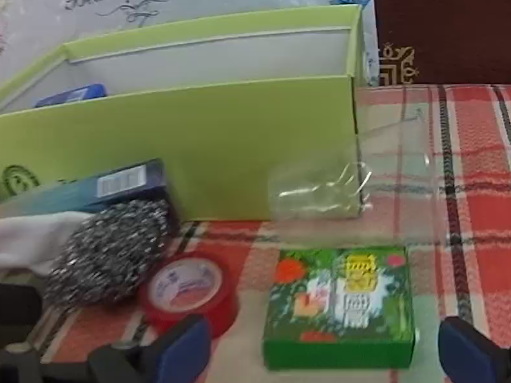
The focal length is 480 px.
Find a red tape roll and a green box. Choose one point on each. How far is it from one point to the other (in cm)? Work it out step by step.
Red tape roll: at (190, 284), depth ≈ 21.5 cm
Green box: at (340, 307), depth ≈ 19.6 cm
Gap across the image ≈ 6.9 cm
Depth gap = 21.5 - 19.6 = 1.9 cm
Total distance = √(gap across the image² + depth gap²) = √(6.9² + 1.9²) = 7.2 cm
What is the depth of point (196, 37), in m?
0.369
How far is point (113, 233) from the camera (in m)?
0.214
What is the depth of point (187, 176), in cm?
26.6
